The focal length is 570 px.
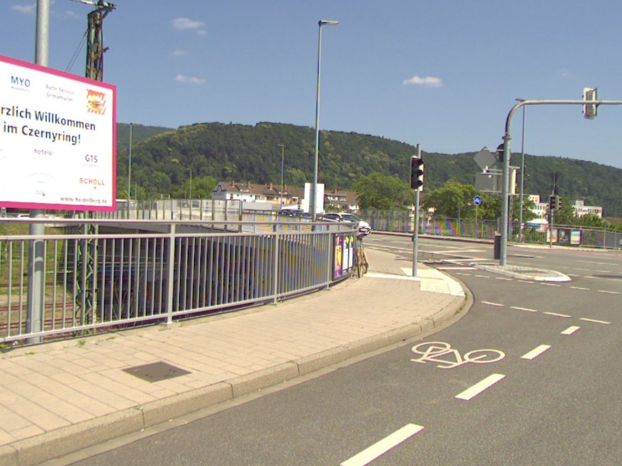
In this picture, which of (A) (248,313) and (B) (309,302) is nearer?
(A) (248,313)

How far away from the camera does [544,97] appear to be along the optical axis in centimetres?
1992

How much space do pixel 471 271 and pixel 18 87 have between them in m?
14.6

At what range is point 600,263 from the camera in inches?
855

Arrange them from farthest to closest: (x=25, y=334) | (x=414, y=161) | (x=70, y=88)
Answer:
1. (x=25, y=334)
2. (x=414, y=161)
3. (x=70, y=88)

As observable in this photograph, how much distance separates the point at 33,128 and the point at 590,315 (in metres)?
8.91

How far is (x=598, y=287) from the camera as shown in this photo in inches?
562

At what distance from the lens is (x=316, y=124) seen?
78.2ft

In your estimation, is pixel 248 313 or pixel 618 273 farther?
pixel 618 273

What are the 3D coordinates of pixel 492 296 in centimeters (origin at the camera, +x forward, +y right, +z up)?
(1213, 358, -123)

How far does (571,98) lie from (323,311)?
15503 mm

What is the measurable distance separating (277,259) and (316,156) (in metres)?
15.1

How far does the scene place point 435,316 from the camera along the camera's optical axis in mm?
9003

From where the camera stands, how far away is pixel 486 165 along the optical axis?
62.5 feet

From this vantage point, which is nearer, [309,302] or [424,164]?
[309,302]

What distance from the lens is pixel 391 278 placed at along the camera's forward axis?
46.3ft

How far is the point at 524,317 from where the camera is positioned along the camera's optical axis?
31.9ft

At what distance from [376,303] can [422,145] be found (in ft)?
23.2

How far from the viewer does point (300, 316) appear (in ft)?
26.7

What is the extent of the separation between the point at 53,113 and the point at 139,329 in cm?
3807

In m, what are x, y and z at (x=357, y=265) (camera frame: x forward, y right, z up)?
(14.89, 1.15, -0.79)

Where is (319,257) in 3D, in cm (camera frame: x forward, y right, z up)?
(1095, 15, -45)

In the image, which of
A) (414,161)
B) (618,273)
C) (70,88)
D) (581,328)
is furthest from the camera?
(618,273)
